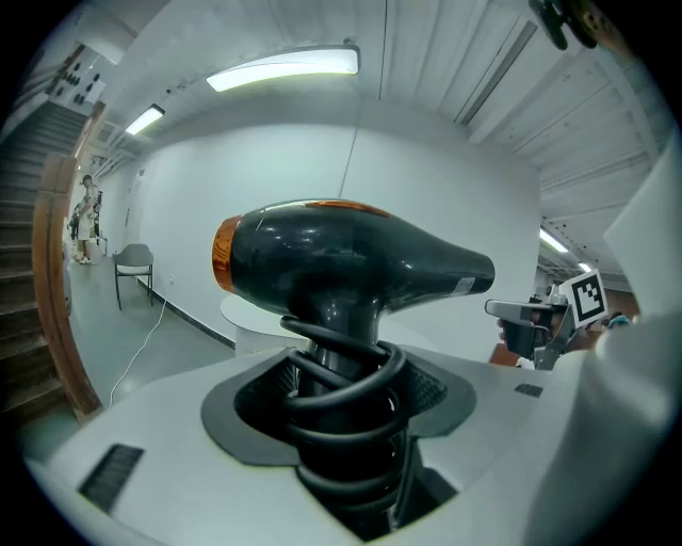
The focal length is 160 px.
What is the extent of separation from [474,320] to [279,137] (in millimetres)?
2260

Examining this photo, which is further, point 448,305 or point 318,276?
point 448,305

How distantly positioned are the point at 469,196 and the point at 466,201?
0.178 ft

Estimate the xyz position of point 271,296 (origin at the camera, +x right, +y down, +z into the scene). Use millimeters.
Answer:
(-46, 17, 101)

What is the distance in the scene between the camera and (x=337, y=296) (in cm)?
9.8

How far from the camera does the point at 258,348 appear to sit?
630mm

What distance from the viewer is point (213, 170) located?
1.193m

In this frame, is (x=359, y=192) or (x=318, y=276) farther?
(x=359, y=192)

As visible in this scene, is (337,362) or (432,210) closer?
(337,362)

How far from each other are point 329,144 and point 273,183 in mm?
551

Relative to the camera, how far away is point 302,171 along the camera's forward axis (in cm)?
111.7

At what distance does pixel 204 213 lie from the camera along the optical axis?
1.237 m

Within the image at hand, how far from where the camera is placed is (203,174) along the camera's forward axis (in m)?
1.209

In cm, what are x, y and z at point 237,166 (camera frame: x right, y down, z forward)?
(-95.1, -96.0, 116.5)

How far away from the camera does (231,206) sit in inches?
47.23

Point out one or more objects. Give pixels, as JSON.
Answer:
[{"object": "cord", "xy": [346, 396]}]

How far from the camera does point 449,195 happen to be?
1026mm

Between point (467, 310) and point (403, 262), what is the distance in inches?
54.66
